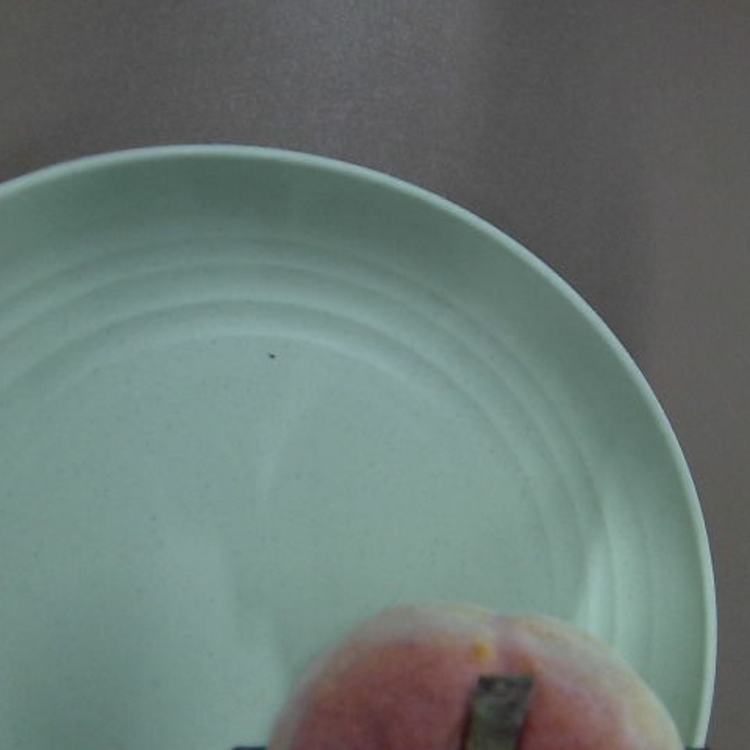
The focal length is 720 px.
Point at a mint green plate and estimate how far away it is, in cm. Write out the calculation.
Position in the image: (244, 399)
Opposite edges: (310, 157), (310, 657)
Size in pixels = 657 - 157 = 500 px
True size ≈ 12.3 cm
Distance from the camera = focal length × true size / size in pixels = 720 × 12.3 / 500 = 17.7 cm
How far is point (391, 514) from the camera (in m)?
0.187
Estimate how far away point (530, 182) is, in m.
0.198
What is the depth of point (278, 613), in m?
0.183
